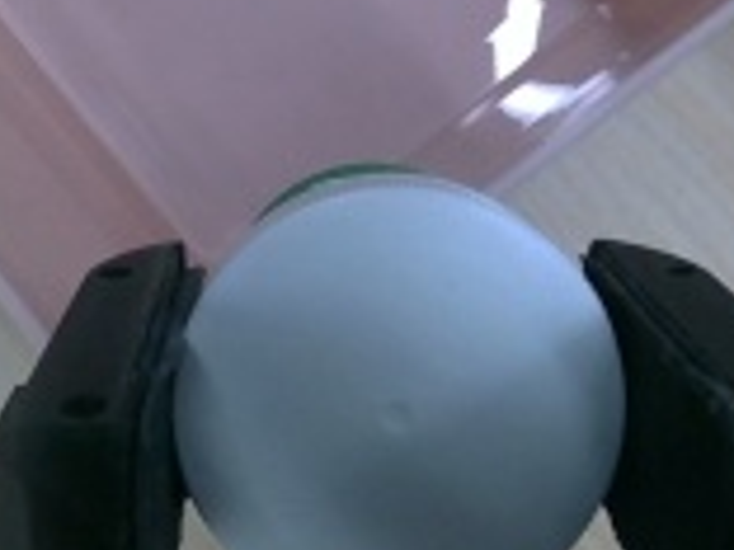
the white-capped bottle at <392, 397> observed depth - 0.087 metres
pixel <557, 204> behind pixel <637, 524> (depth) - 0.205 metres
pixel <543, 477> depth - 0.089 metres
